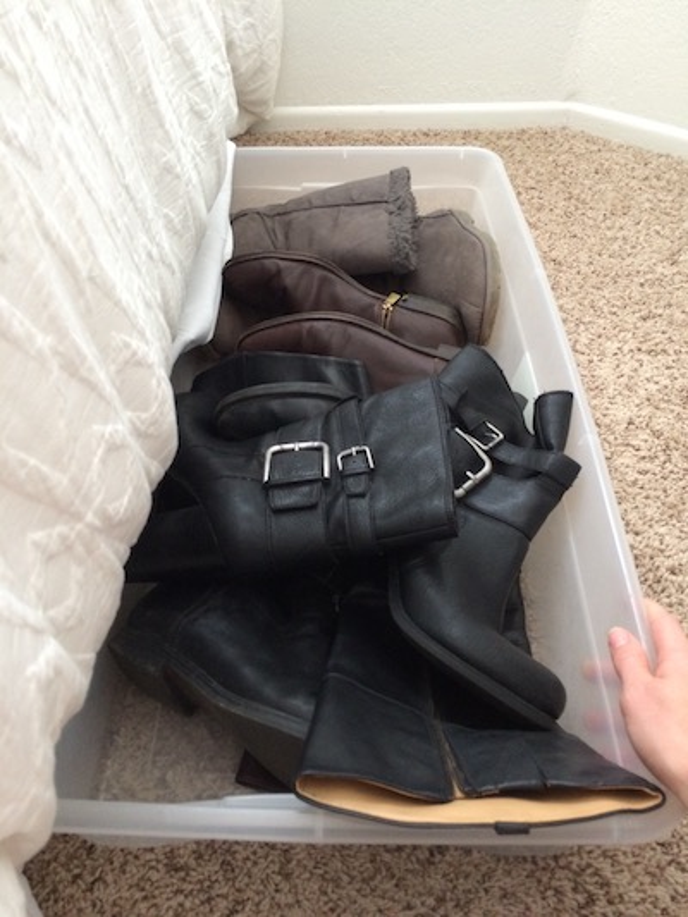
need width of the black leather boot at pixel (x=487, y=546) 11.9 cm.
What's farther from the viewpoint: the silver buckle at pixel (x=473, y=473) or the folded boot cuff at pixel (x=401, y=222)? The folded boot cuff.
